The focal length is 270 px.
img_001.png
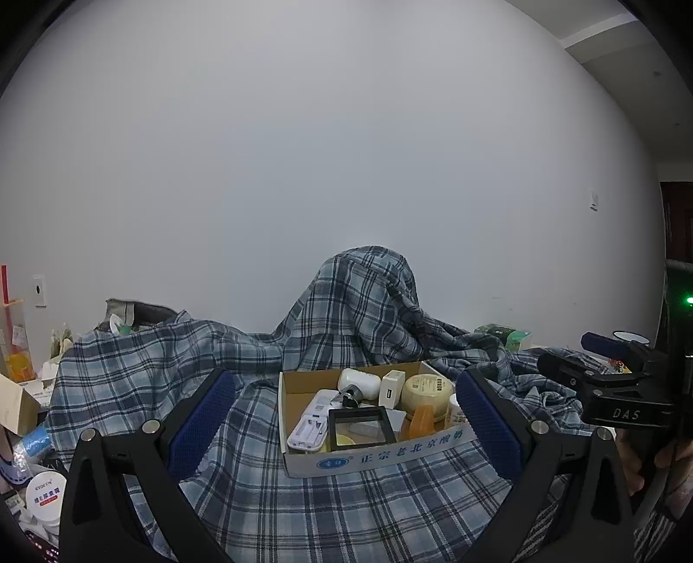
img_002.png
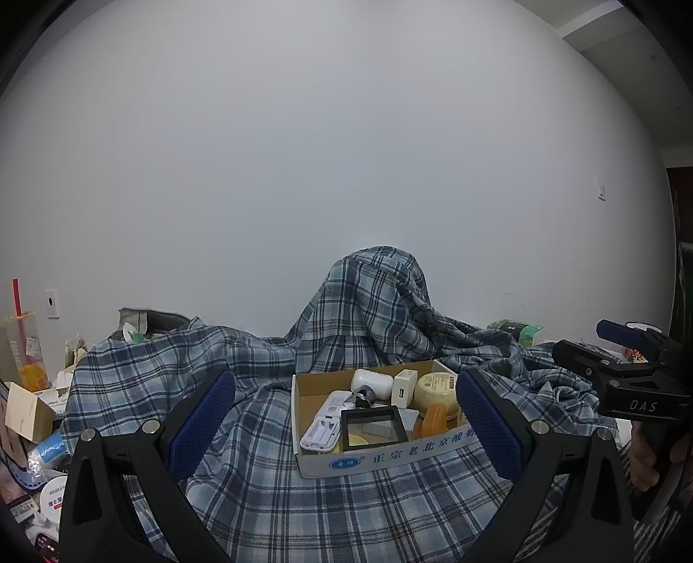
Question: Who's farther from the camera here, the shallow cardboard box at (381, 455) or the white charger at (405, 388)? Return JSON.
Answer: {"answer": "white charger"}

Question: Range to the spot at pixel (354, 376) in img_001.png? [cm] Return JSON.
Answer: {"answer_cm": 37.8}

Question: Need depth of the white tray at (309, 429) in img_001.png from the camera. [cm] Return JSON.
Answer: {"answer_cm": 28.0}

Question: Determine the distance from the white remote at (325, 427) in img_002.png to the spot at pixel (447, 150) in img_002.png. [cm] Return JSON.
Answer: {"answer_cm": 66.1}

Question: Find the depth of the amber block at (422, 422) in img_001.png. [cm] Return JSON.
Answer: {"answer_cm": 26.6}

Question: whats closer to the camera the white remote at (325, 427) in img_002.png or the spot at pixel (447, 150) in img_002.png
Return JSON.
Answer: {"answer": "white remote at (325, 427) in img_002.png"}

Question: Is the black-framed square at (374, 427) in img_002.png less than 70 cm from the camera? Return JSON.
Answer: {"answer": true}

